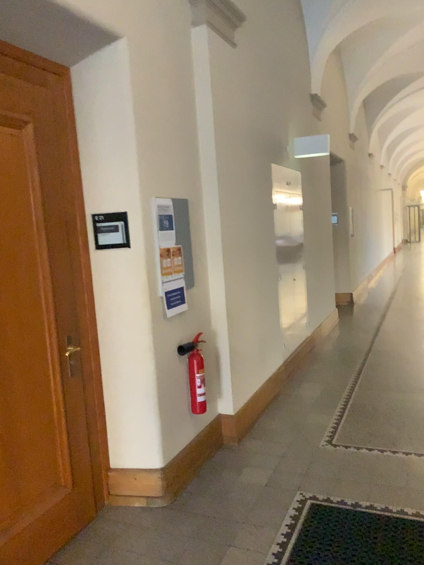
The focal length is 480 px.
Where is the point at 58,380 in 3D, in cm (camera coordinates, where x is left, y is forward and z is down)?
(80, 253, 51)

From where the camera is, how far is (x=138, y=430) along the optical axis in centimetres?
290

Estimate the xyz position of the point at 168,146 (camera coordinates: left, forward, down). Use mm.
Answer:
(284, 3099, -879)

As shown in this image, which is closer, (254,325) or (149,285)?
(149,285)

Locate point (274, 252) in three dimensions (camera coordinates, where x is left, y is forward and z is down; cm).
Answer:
(-64, 489, -30)

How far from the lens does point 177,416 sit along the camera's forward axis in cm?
314

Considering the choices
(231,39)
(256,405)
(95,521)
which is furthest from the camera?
(256,405)

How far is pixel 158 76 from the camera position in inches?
117

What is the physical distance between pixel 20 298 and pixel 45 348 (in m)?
0.30

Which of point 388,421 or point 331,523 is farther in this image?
point 388,421

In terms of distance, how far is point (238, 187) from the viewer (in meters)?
3.93

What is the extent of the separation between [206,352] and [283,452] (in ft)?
2.90

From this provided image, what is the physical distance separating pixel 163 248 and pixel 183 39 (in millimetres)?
1495

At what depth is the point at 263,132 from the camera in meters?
4.55

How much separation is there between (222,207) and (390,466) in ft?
6.94

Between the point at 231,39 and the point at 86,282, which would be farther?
the point at 231,39

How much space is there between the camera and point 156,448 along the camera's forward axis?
2.90 meters

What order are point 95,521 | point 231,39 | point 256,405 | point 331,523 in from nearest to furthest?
point 331,523 < point 95,521 < point 231,39 < point 256,405

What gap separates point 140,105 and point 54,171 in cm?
64

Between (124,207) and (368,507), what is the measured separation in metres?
2.16

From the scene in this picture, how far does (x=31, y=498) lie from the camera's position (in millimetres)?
2358

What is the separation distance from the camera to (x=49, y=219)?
8.22 ft

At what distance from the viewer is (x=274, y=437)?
368 centimetres
